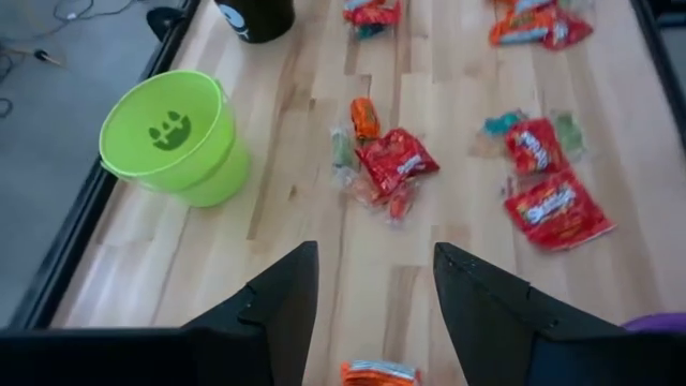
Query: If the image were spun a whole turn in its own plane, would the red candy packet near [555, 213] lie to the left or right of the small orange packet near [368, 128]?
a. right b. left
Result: a
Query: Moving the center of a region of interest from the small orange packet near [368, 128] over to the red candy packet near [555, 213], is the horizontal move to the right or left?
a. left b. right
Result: b
